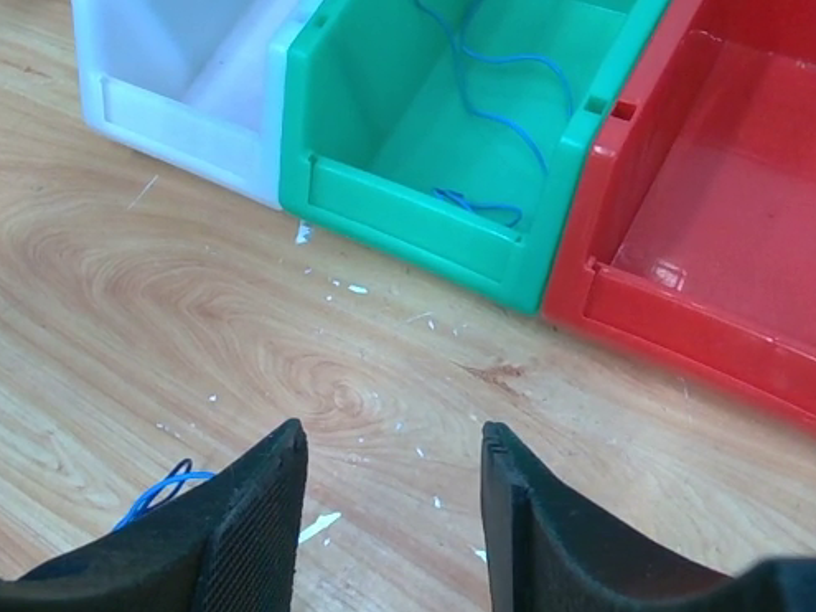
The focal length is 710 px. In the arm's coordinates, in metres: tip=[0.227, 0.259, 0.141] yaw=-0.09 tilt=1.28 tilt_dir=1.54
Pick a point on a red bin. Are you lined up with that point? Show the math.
Red bin: pixel (797, 238)
Where the gripper would land if it went straight down: (472, 537)
Offset right in the image ~ 0.134 m
Offset up in the image ~ 0.114 m
Image right, in the arm's axes = (cos(yaw), sin(yaw)) = (cos(-0.09), sin(-0.09)) = (0.996, -0.090)
Image up, in the arm's axes = (-sin(yaw), cos(yaw)) = (0.090, 0.996)
Move = offset right * image right + offset up * image up = 0.134 * (0.996, -0.090) + 0.114 * (0.090, 0.996) = (0.144, 0.101) m
Target = tip + move = (0.227, 0.259) + (0.144, 0.101) = (0.371, 0.360) m
Distance to move = sqrt(0.144**2 + 0.101**2) = 0.176 m
Lined up (within 0.02 m)? 0.176 >= 0.02, so no
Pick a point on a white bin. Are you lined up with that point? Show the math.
White bin: pixel (190, 22)
Where the gripper would land if it went straight down: (472, 537)
Offset right in the image ~ -0.134 m
Offset up in the image ~ 0.254 m
Image right, in the arm's axes = (cos(yaw), sin(yaw)) = (cos(-0.09), sin(-0.09)) = (0.996, -0.090)
Image up, in the arm's axes = (-sin(yaw), cos(yaw)) = (0.090, 0.996)
Move = offset right * image right + offset up * image up = -0.134 * (0.996, -0.090) + 0.254 * (0.090, 0.996) = (-0.111, 0.265) m
Target = tip + move = (0.227, 0.259) + (-0.111, 0.265) = (0.116, 0.524) m
Distance to move = sqrt((-0.111)**2 + 0.265**2) = 0.287 m
Lined up (within 0.02 m)? 0.287 >= 0.02, so no
